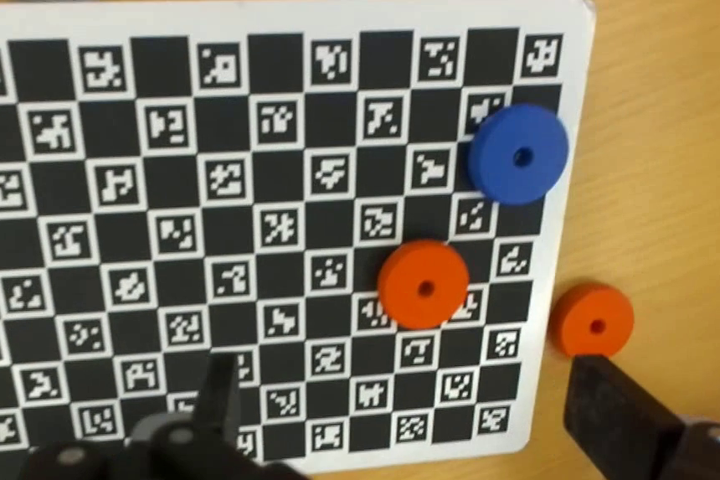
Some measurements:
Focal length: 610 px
Q1. Within the frame, could more equal-width items be lined up side by side to the left of the blue disc than to its right?
A1. Yes.

Q2. After a top-bottom mirror of this image, would the blue disc sit in the left or right half?
A2. Right.

